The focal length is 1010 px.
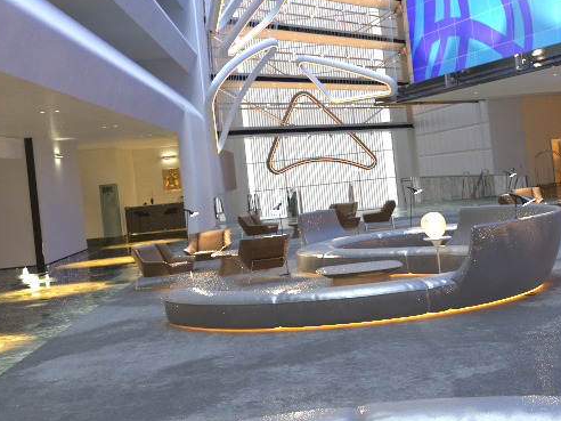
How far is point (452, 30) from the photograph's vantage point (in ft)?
126

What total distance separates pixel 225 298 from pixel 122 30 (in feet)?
68.5

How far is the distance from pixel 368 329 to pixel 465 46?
91.3 ft

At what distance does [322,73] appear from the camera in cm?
5275

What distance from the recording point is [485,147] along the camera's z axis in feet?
156

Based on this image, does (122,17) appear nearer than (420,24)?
Yes

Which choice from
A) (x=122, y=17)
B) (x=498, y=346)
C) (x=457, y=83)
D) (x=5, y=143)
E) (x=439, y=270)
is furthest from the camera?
(x=457, y=83)

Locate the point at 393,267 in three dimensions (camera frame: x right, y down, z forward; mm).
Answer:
(1539, 769, 13689)

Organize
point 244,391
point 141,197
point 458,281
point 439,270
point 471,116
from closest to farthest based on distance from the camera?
point 244,391 < point 458,281 < point 439,270 < point 141,197 < point 471,116

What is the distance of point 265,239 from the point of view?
17.3m

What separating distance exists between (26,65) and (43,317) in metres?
3.99

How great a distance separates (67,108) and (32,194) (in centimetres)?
836

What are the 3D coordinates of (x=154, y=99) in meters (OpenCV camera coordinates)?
(-3.21, -2.83, 25.79)

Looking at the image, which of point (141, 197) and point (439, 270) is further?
point (141, 197)

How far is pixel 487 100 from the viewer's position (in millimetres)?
46645

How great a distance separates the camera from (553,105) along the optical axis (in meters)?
48.8

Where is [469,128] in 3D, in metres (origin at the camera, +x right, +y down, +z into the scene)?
(9.38, -4.08, 49.80)

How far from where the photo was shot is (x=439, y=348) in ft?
31.7

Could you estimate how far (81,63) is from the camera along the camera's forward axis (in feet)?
55.2

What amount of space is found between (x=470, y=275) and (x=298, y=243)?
549 inches

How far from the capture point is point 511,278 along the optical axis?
1201 cm

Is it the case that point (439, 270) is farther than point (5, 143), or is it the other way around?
point (5, 143)

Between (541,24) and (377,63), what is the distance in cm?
2588
